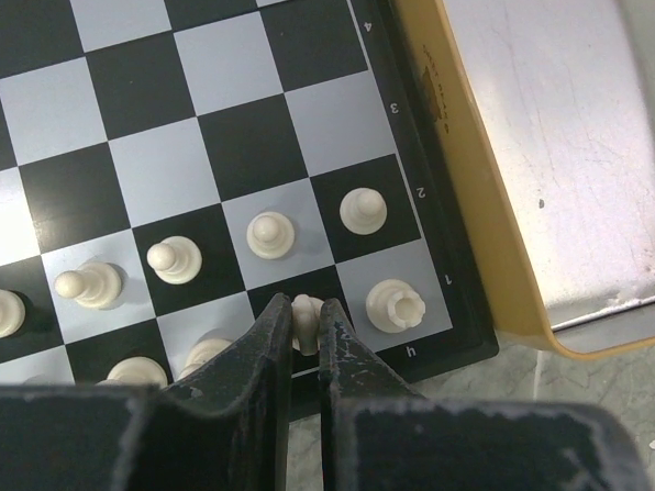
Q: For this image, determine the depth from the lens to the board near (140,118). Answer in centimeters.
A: 16.6 cm
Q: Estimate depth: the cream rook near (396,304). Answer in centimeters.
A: 15.6 cm
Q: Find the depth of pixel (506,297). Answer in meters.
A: 0.151 m
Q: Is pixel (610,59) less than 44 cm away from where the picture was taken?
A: yes
